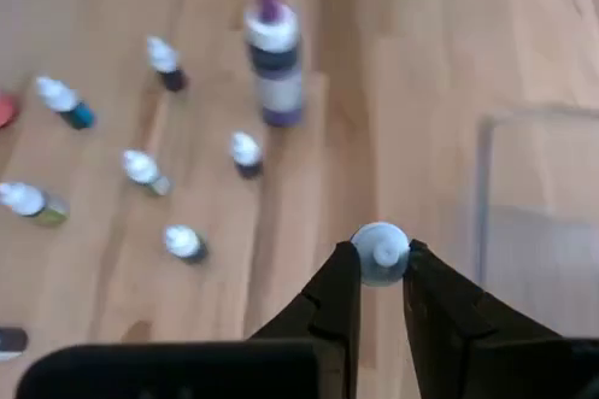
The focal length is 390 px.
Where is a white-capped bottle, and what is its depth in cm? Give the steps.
Position in the image: (140, 165)
Endpoints: (137, 184), (154, 160)
Size in pixels = √((154 - 137)² + (184 - 160)²) = 29 px
Physical size ≈ 1.9 cm
Distance = focal length × physical size / size in pixels = 390 × 1.9 / 29 = 25.6 cm
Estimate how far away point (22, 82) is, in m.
0.306
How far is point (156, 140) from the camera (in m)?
0.297
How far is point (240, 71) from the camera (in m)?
0.328
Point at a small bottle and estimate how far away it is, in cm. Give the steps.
Position in the image: (33, 204)
Endpoints: (25, 216), (38, 188)
Size in pixels = √((38 - 25)² + (216 - 188)²) = 31 px
Physical size ≈ 1.9 cm
Distance = focal length × physical size / size in pixels = 390 × 1.9 / 31 = 23.9 cm
